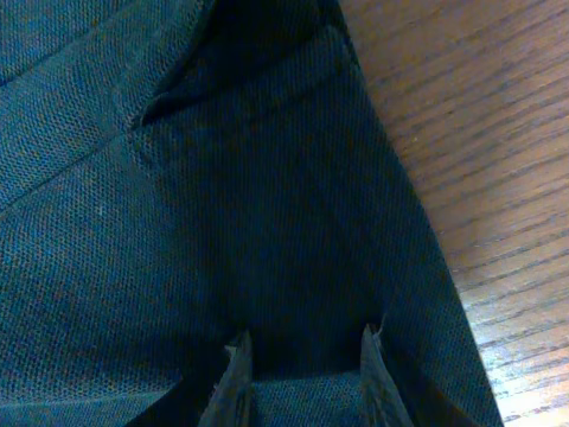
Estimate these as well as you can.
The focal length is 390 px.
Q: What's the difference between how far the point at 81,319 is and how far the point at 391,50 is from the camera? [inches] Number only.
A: 1
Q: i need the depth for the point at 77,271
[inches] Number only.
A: 4
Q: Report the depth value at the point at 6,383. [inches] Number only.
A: 4
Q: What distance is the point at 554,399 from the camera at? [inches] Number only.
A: 4
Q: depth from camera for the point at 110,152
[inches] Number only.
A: 4
